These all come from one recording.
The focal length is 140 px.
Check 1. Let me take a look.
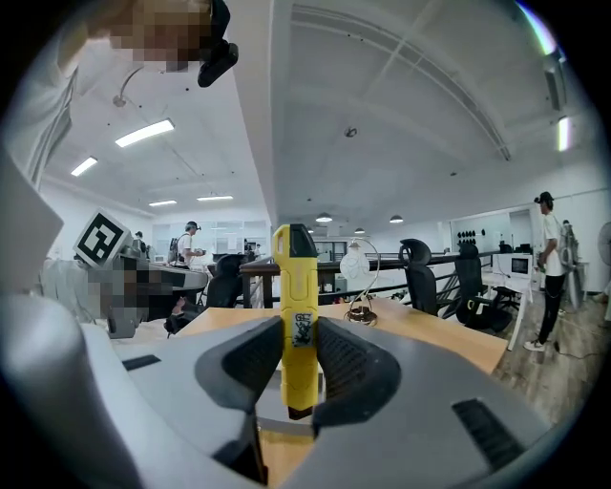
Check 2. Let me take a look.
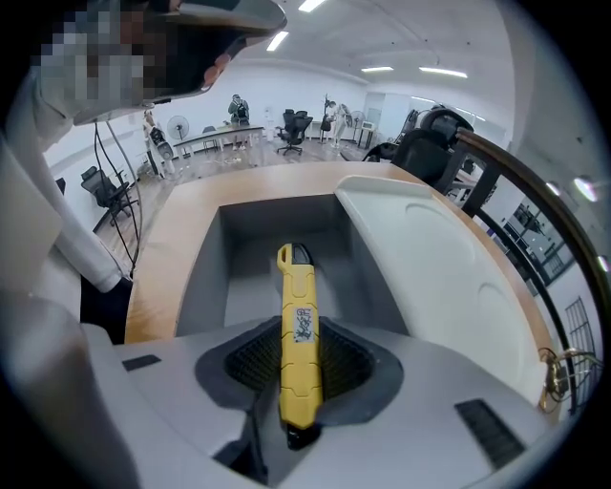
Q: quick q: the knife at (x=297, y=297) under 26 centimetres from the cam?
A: Yep.
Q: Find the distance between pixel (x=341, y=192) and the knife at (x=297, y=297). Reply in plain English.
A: That's roughly 10 centimetres.
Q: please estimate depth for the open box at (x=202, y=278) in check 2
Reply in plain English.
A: I'd estimate 9 centimetres.
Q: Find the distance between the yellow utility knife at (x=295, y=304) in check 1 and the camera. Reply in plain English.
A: Looks like 10 centimetres.
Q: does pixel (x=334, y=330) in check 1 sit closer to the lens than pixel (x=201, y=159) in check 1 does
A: Yep.
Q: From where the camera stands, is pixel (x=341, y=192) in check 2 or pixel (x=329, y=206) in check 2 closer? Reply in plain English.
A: Pixel (x=341, y=192) in check 2 is closest.
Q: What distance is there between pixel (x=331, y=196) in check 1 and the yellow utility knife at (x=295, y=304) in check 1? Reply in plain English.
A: ~545 centimetres
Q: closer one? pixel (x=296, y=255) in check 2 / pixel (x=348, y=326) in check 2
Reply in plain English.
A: Pixel (x=348, y=326) in check 2 is nearer.
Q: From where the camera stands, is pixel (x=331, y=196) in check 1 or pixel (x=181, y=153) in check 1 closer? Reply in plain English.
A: Pretty sure it's pixel (x=181, y=153) in check 1.
